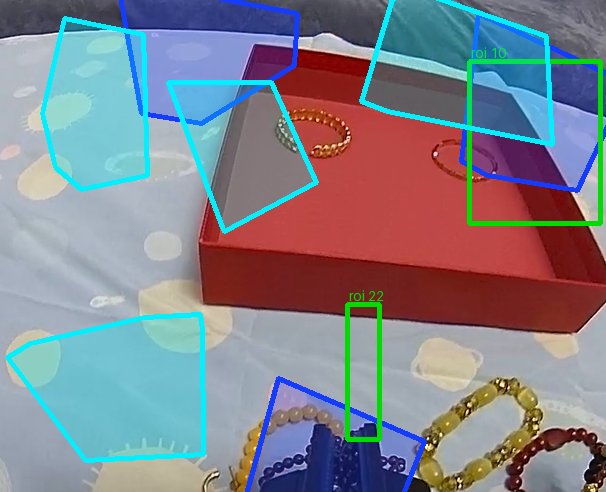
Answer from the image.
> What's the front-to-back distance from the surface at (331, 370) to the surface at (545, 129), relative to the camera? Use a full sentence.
From the camera, the surface at (545, 129) is more distant than the surface at (331, 370) by 22.9 centimeters.
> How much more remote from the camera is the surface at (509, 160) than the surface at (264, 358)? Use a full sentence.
The surface at (509, 160) is more remote from the camera than the surface at (264, 358) by 15.9 centimeters.
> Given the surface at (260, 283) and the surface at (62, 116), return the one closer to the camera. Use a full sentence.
For the surface at (260, 283) versus the surface at (62, 116), closer to the camera is the surface at (260, 283).
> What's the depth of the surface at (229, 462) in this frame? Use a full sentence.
The distance between the camera and the surface at (229, 462) comes out to 20.0 centimeters.
